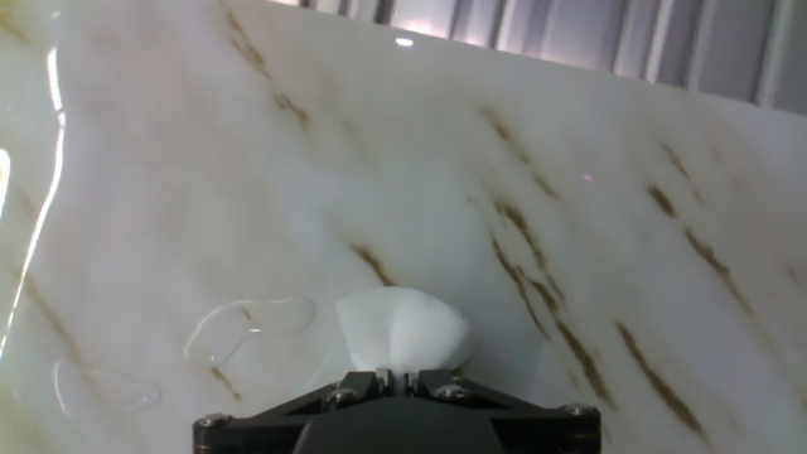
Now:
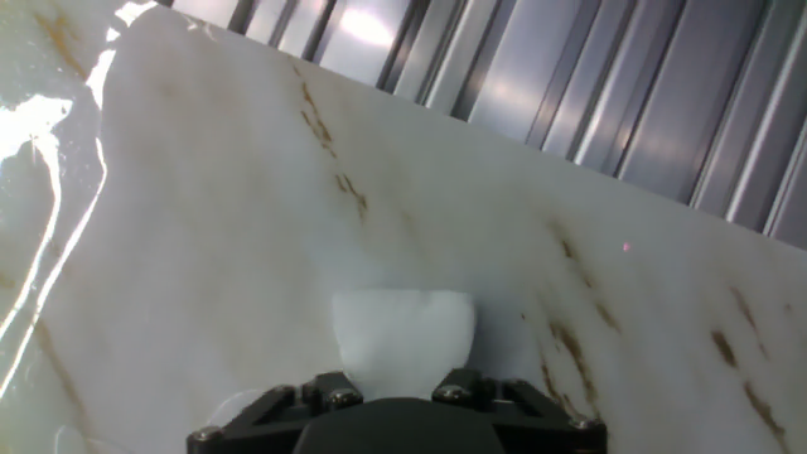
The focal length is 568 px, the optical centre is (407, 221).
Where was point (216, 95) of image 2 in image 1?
[150, 36]
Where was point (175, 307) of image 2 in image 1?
[145, 239]
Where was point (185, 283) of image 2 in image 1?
[150, 215]
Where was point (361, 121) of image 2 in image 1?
[290, 40]
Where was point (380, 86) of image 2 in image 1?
[303, 4]
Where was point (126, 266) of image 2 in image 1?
[93, 208]
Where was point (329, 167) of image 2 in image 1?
[267, 87]
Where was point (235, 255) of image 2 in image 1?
[192, 183]
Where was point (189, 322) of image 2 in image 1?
[160, 251]
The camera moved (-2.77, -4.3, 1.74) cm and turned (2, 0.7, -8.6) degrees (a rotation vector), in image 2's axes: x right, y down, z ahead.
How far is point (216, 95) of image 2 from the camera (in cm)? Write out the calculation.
In image 1: (150, 36)
Lens distortion: small
Without the rotation = (150, 36) rotated by (-2, -0.7, 8.6) degrees = (174, 20)
Parallax in y = 20 - 95 = -75 px
Pixels from centre = 20 - 221 = -201 px
Depth = (focal length · move down - pixels from centre · move ahead) / parallax = (568 · (-4.3) - (-201) · 1.74) / (-75) = (-2442.4 - (-349.74)) / (-75) = -2092.66 / (-75) = 27.9 cm
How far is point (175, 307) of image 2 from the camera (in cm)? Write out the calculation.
In image 1: (145, 239)
Lens distortion: small
Without the rotation = (145, 239) rotated by (-2, -0.7, 8.6) degrees = (135, 219)
Parallax in y = 219 - 307 = -88 px
Pixels from centre = 219 - 221 = -2 px
Depth = (focal length · move down - pixels from centre · move ahead) / parallax = (568 · (-4.3) - (-2) · 1.74) / (-88) = (-2442.4 - (-3.48)) / (-88) = -2438.92 / (-88) = 27.7 cm
